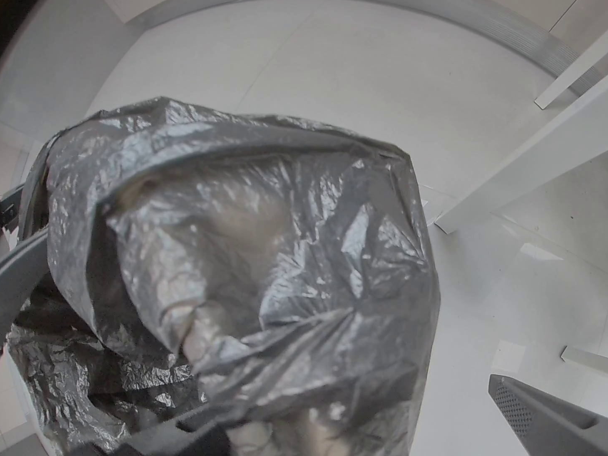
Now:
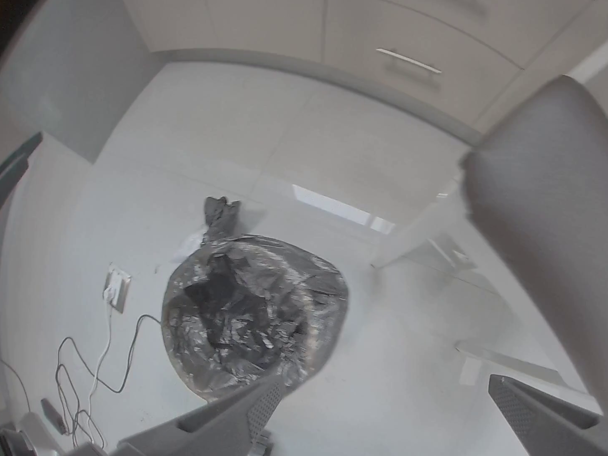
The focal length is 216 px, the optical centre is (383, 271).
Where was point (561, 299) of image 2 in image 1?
moved
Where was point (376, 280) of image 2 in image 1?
[445, 254]
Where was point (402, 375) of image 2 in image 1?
[486, 407]
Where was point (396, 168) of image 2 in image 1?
[454, 81]
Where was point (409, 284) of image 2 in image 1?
[498, 259]
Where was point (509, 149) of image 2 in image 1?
moved
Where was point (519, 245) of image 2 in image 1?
moved
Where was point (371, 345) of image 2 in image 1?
[440, 368]
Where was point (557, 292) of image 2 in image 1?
moved
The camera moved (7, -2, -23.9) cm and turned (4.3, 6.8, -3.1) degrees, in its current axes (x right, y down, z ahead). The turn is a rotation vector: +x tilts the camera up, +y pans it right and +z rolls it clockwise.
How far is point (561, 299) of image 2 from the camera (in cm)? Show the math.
Match in image 1: it moved, so can't triangulate
Depth: about 11.9 cm
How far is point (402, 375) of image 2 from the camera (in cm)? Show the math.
Match in image 1: (486, 407)
Lens distortion: too large to triangulate
Depth: about 53.8 cm
